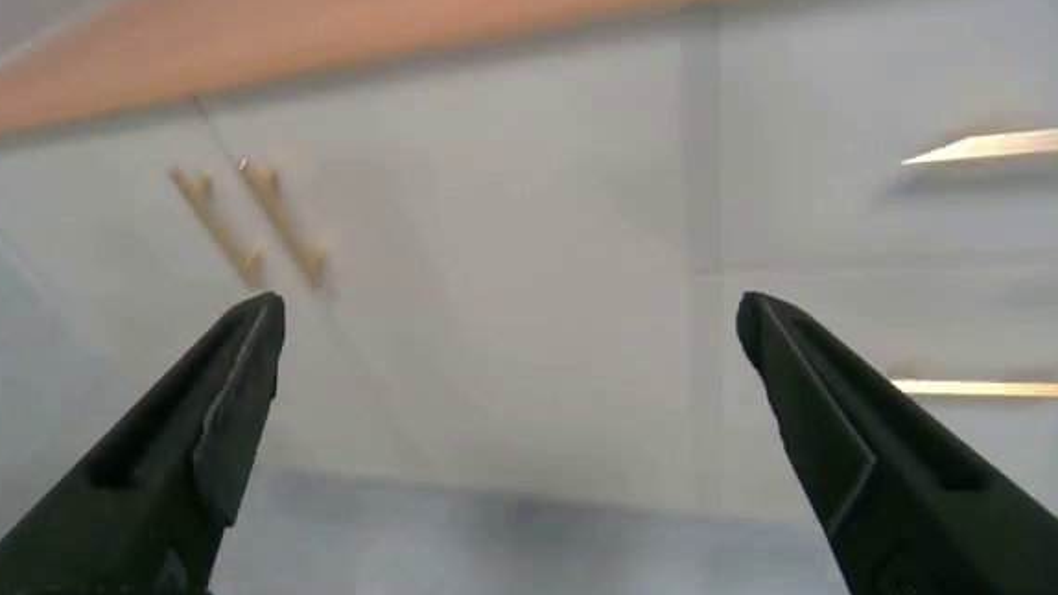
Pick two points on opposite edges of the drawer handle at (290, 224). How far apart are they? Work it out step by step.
Physical span ≈ 13.3 cm
Endpoints: (254, 164), (322, 276)
Span in pixels = √((322 − 254)² + (276 − 164)²) = 131 px
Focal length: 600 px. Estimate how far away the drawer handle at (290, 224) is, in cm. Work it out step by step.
Depth = focal length × physical span / span in pixels = 600 × 13.3 / 131 = 60.9 cm
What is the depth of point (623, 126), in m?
0.426
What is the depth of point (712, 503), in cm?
76.1
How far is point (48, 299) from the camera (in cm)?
82.3
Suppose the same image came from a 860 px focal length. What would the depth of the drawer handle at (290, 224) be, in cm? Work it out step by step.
Depth = focal length × physical span / span in pixels = 860 × 13.3 / 131 = 87.3 cm
